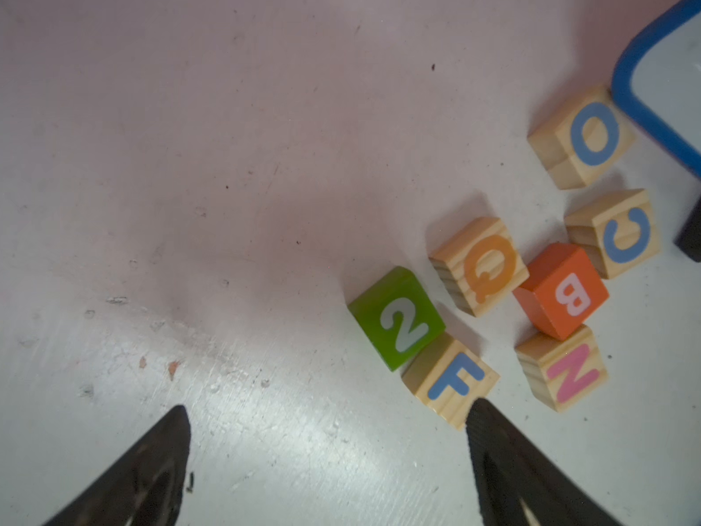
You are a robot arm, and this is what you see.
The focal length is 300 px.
What displacement of the blue letter @ (597, 110), in camera-frame left/right, up/down and forward/back, would make it coincide with the block @ (479, 266)? (in meters)
0.050 to the left, 0.062 down and 0.000 forward
With fingers that open to 0.05 m, is the blue letter narrow enough for the gripper to close around it?
Yep
